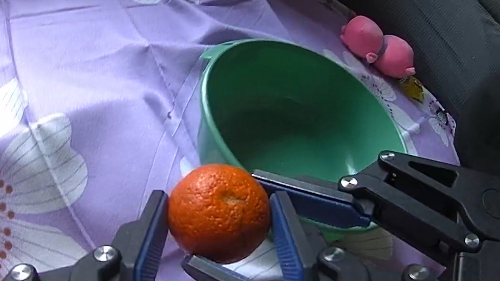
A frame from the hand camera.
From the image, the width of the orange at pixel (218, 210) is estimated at 4.0 cm.
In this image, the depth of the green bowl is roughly 32.5 cm.
